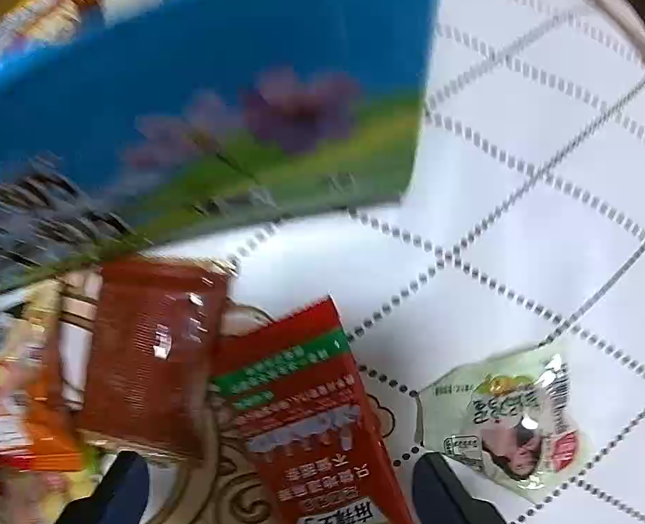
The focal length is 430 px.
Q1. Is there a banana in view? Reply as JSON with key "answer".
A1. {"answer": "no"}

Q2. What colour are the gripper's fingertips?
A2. dark navy or black

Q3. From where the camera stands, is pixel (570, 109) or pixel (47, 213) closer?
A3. pixel (47, 213)

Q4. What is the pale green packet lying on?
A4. the patterned white cloth

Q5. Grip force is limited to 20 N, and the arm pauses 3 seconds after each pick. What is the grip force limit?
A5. The grip force limit is 20 N.

